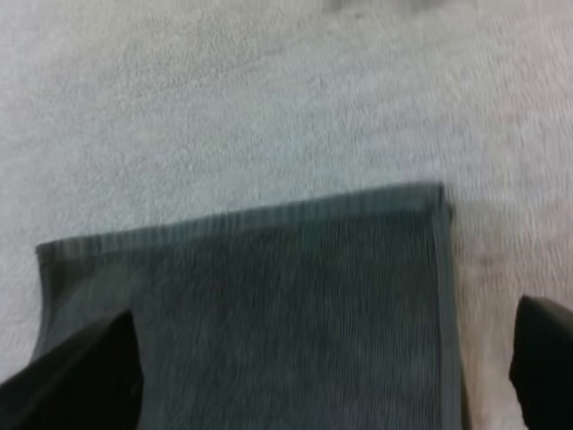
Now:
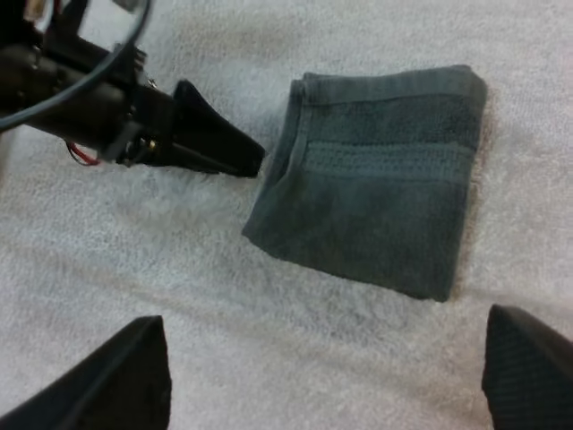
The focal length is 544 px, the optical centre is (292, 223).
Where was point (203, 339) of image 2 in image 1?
out of view
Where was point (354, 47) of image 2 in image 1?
[247, 179]
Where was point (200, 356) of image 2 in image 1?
out of view
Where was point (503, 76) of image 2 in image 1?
[422, 174]
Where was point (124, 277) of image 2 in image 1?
out of view
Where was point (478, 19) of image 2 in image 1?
[373, 111]
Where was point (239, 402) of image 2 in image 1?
out of view
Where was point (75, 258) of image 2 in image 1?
out of view
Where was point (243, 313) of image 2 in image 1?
out of view
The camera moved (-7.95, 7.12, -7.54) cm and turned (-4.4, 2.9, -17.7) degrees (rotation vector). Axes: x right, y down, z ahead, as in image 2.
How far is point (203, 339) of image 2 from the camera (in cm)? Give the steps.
In image 1: out of view, so can't triangulate
Depth ≈ 39.3 cm
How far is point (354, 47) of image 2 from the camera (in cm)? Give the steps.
In image 1: (247, 179)
Lens distortion: small
With the camera's turn undone = (247, 179) rotated by (4.4, -2.9, 17.7) degrees = (241, 121)
Parallax in x = 241 - 354 = -113 px
Pixels from centre = 241 - 292 = -51 px
Depth = (focal length × move right - pixels from centre × move ahead) / parallax = (544 × (-7.95) - (-51) × (-7.54)) / (-113) = (-4324.8 - 384.54) / (-113) = -4709.34 / (-113) = 41.7 cm
